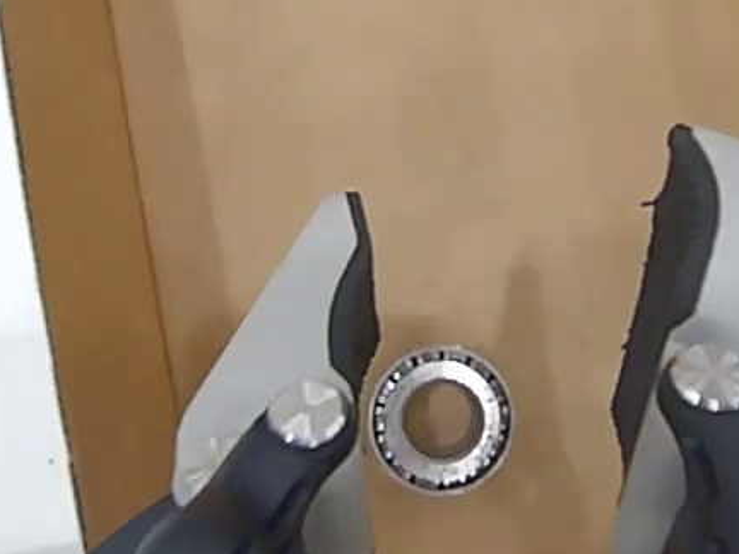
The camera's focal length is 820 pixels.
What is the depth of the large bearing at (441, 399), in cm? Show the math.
True span ≈ 3.8 cm
Opposite edges: (441, 347), (441, 493)
Apparent span = 493 - 347 = 146 px
Distance from the camera = focal length × true span / apparent span = 820 × 3.8 / 146 = 21.3 cm
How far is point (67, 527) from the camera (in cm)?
22.5
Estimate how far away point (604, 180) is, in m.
0.236
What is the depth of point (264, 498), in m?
0.080
